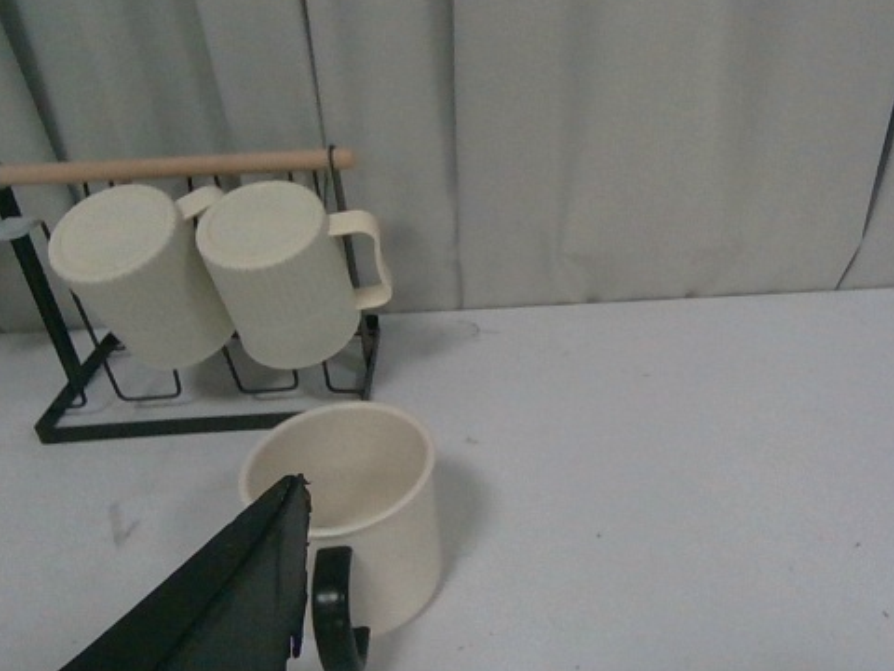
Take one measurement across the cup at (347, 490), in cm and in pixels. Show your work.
Real size ~ 12.0 cm
Edges: (308, 410), (409, 619)
Size in pixels = sqrt((409 - 308)**2 + (619 - 410)**2) = 232 px
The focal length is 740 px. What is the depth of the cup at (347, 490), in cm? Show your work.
Distance from the camera = focal length * real size / size in pixels = 740 * 12.0 / 232 = 38.3 cm
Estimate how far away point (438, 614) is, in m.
0.387
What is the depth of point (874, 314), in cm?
63.3
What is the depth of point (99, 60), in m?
0.493
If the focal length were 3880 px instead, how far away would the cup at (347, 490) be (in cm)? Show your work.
Distance from the camera = focal length * real size / size in pixels = 3880 * 12.0 / 232 = 200.7 cm
